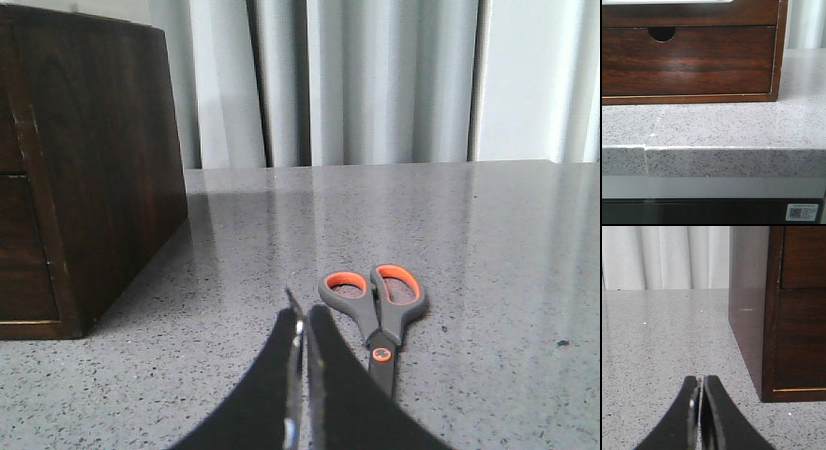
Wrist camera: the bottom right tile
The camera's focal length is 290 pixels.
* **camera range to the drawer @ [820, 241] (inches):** 10
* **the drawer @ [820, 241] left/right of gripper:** right
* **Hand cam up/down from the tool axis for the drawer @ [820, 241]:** up
